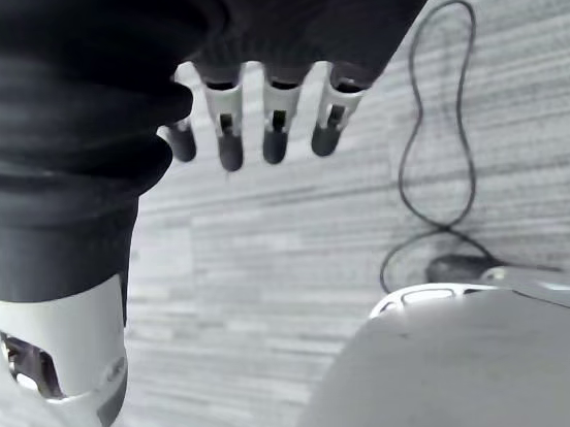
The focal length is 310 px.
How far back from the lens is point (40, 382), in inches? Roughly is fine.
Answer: The camera is 3 in from point (40, 382).
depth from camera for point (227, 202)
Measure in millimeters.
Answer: Point (227, 202) sits about 760 mm away.
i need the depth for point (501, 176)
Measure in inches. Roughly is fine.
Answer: About 20 in from the camera.
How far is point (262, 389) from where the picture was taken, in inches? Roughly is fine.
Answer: Maybe 29 in.
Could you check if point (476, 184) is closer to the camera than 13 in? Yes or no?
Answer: no
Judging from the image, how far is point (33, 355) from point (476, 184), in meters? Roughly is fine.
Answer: 0.60 m or so.
